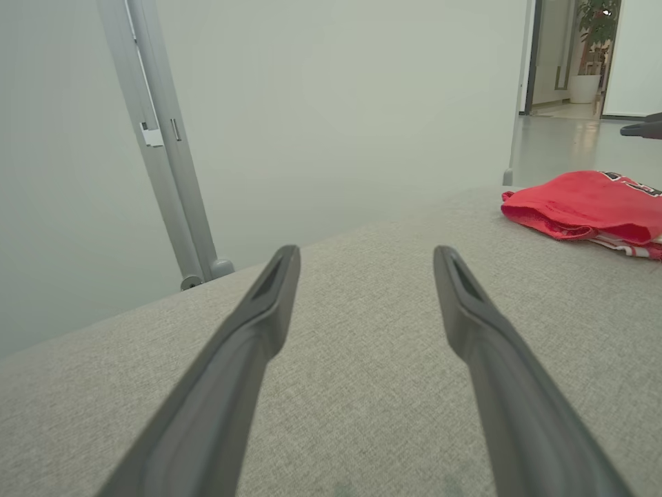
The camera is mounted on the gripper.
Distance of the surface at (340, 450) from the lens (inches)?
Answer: 6.5 inches
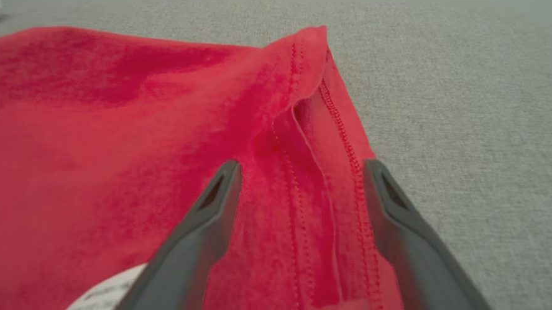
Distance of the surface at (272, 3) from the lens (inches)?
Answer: 10.6 inches
